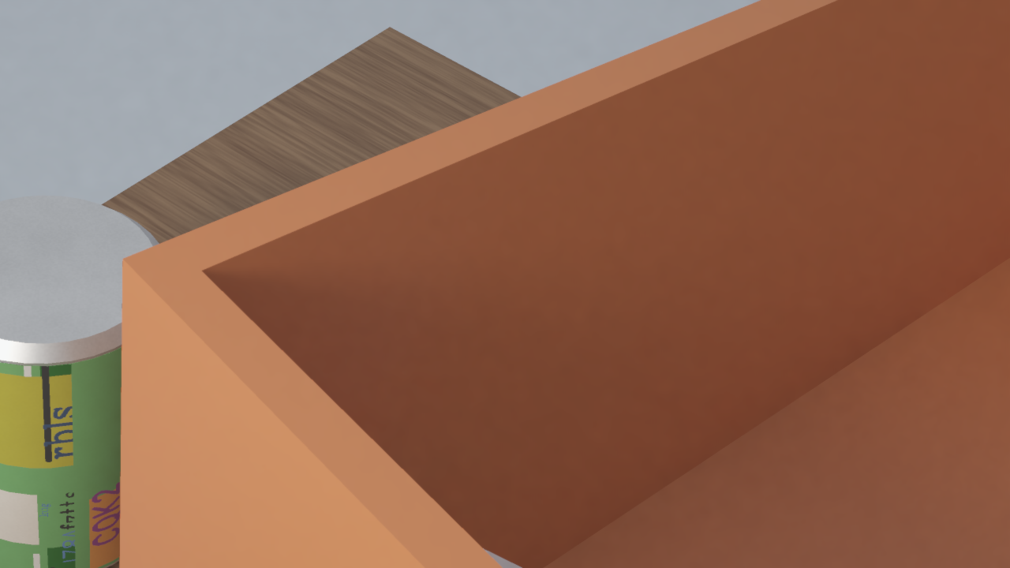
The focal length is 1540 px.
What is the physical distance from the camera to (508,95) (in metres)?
0.763

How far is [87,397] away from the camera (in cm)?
45.3

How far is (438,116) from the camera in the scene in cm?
74.0

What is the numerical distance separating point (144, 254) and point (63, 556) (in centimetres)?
21.9

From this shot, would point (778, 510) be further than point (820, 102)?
Yes

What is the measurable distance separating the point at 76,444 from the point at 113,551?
0.060 meters

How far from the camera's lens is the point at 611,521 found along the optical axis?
0.567 meters

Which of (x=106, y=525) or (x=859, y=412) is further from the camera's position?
(x=859, y=412)

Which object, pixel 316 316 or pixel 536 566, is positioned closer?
pixel 316 316

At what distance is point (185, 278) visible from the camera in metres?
0.310

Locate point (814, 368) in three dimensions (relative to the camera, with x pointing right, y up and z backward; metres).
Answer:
(0.126, -0.034, -0.625)

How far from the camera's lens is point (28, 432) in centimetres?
45.6

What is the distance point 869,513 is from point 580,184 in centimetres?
25.4

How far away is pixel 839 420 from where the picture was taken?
62.8 cm

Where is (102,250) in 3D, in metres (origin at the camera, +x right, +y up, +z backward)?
(-0.123, 0.010, -0.471)

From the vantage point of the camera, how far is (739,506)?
0.584m

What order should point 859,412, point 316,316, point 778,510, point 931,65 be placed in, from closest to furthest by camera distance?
point 316,316 → point 931,65 → point 778,510 → point 859,412

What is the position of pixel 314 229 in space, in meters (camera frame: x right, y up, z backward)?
(-0.041, 0.012, -0.331)

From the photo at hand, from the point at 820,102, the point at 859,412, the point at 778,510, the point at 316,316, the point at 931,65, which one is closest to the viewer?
the point at 316,316

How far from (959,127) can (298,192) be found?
323mm

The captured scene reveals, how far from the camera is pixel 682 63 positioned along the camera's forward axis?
1.316ft

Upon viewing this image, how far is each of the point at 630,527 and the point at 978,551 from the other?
0.446 ft

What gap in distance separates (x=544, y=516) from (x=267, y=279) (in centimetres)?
21.4
